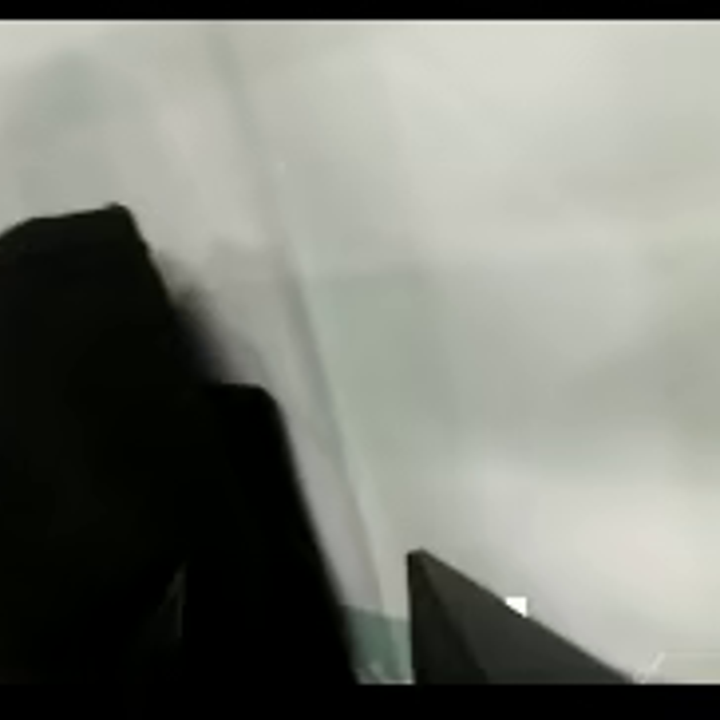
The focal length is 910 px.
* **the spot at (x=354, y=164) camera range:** 0.180 meters
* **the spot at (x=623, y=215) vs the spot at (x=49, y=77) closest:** the spot at (x=623, y=215)
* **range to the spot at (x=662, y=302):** 0.155 meters
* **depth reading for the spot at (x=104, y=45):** 0.208 meters
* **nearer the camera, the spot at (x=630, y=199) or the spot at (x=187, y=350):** the spot at (x=630, y=199)
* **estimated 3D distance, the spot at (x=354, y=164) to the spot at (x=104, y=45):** 0.072 meters
